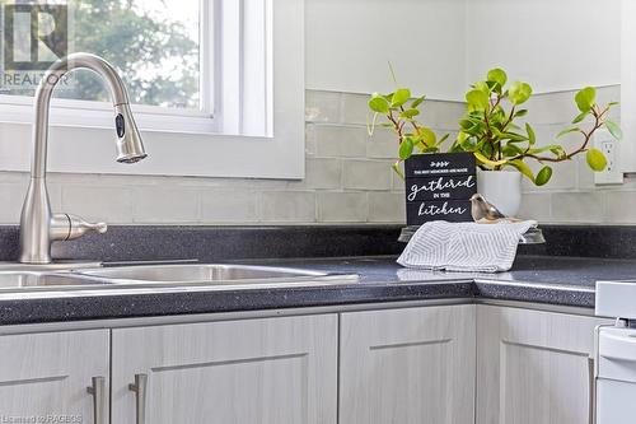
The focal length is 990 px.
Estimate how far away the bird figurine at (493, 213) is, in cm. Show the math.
Endpoints: (474, 194), (513, 221)
Real size ≈ 10.8 cm
Size in the image = √((513 − 474)² + (221 − 194)²) = 47 px
Distance from the camera = focal length × real size / size in the image = 990 × 10.8 / 47 = 227.5 cm
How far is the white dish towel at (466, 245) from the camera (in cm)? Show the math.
Endpoints: (397, 262), (536, 223)
Real size ≈ 30.9 cm
Size in the image = √((536 − 397)² + (262 − 223)²) = 144 px
Distance from the camera = focal length × real size / size in the image = 990 × 30.9 / 144 = 212.4 cm
